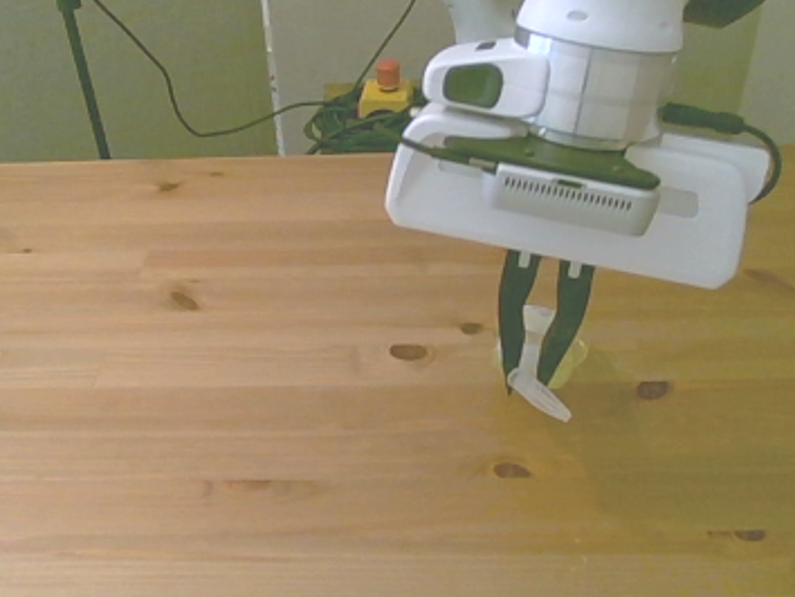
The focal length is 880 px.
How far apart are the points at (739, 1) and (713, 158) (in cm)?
11.5
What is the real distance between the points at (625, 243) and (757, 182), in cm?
7.6
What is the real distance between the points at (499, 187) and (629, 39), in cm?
11.0
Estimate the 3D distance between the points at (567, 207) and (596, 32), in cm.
10.3
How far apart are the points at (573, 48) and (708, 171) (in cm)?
10.0
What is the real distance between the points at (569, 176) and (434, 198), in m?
0.077
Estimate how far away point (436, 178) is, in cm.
50.5
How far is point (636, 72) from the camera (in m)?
0.436
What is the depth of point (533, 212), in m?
0.495
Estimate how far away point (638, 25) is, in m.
0.429
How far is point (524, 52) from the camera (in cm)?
45.8
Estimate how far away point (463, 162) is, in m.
0.500
